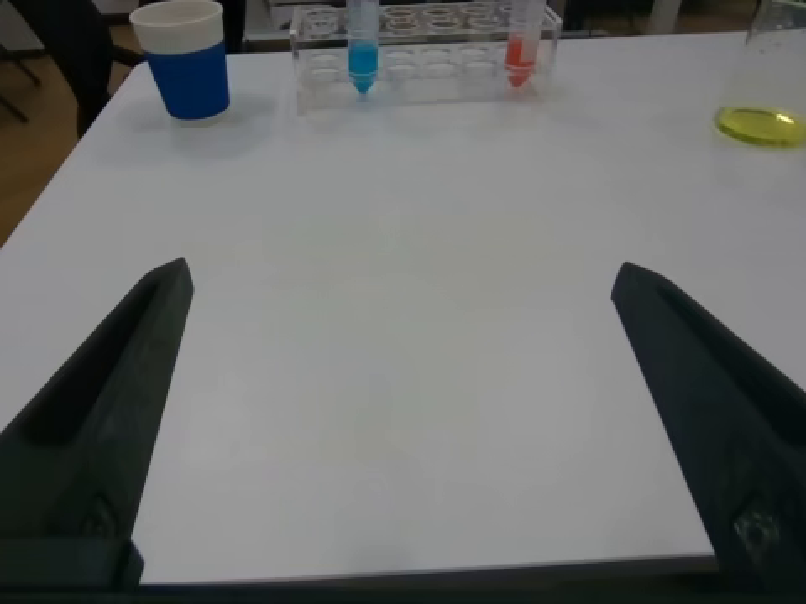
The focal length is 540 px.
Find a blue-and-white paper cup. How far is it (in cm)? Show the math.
Pixel: (192, 74)
Edges: (150, 64), (224, 59)
Apparent size = √((224 - 150)² + (64 - 59)²) = 74 px
Physical size ≈ 6.3 cm
Distance from the camera = focal length × physical size / apparent size = 540 × 6.3 / 74 = 46.0 cm
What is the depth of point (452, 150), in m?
0.45
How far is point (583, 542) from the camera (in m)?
0.22
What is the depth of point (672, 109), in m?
0.49
